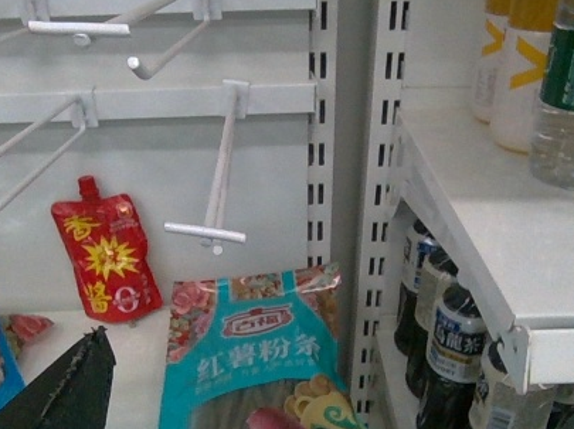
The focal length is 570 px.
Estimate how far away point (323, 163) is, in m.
0.637
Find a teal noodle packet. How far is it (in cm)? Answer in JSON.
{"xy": [278, 425], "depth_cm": 47.6}
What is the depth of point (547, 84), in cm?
41.3
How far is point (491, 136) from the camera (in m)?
0.526
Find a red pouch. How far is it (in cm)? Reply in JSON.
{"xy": [108, 251], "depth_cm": 63.6}
